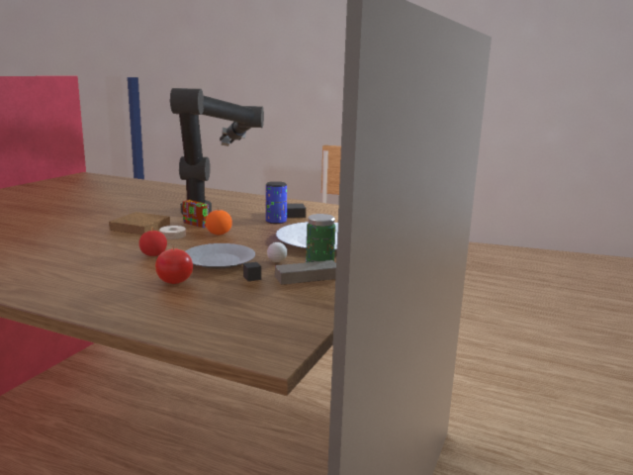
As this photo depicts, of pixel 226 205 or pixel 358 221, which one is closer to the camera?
pixel 358 221

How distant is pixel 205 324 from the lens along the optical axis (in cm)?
106.8

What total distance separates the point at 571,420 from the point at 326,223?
1490 mm

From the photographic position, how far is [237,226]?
5.635 ft

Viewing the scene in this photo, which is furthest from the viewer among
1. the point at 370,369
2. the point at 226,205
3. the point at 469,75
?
the point at 226,205

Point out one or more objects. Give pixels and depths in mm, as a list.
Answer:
- ball [277, 252]: 1384 mm
- plate [220, 255]: 1436 mm
- block [252, 271]: 1279 mm

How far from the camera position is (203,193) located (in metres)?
1.823

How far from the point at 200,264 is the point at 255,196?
815mm

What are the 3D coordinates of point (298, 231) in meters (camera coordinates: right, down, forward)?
(-0.054, -0.019, 1.650)

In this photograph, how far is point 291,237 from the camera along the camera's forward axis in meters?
1.595

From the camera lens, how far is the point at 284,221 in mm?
1760

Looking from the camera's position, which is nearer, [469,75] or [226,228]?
[469,75]

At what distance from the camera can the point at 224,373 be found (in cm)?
93.5

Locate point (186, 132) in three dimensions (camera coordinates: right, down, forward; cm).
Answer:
(-39.3, -31.8, 171.1)

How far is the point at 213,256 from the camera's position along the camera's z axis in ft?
4.682

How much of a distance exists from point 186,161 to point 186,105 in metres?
0.191

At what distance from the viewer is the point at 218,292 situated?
1.217 meters

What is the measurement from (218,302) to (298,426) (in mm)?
1107
